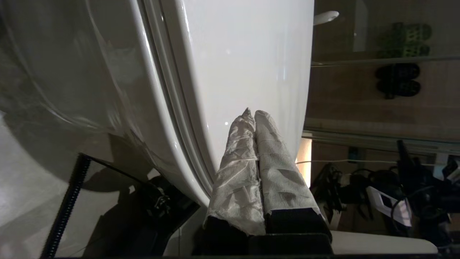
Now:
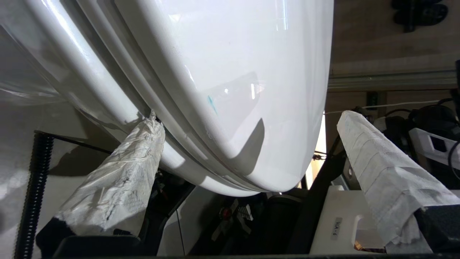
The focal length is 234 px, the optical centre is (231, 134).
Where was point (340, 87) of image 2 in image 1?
[327, 139]
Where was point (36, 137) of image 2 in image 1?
[79, 157]
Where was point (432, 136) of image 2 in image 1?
[381, 194]
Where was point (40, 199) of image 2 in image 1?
[70, 206]
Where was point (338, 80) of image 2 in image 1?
[324, 133]
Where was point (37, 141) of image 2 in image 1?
[79, 161]
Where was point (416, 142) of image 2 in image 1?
[371, 198]
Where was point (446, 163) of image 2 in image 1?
[390, 216]
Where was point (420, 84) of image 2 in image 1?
[392, 146]
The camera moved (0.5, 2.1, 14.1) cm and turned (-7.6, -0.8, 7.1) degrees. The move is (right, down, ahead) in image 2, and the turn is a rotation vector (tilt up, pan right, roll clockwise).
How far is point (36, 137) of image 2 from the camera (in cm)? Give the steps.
In image 1: (79, 157)
Lens distortion: small
With the camera's turn undone = (79, 157) rotated by (7.6, 0.8, -7.1) degrees = (87, 144)
Parallax in x = 87 - 36 = 51 px
Pixels from centre = 87 - 231 = -144 px
Depth = (focal length · move right - pixels from centre · move ahead) / parallax = (234 · 0.5 - (-144) · 14.1) / 51 = (117 - (-2030.4)) / 51 = 2147.4 / 51 = 42.1 cm
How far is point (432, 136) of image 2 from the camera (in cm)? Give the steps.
In image 1: (381, 194)
Lens distortion: small
With the camera's turn undone = (381, 194) rotated by (7.6, 0.8, -7.1) degrees = (387, 143)
Parallax in x = 387 - 432 = -45 px
Pixels from centre = 387 - 231 = 156 px
Depth = (focal length · move right - pixels from centre · move ahead) / parallax = (234 · 0.5 - 156 · 14.1) / (-45) = (117 - 2199.6) / (-45) = -2082.6 / (-45) = 46.3 cm
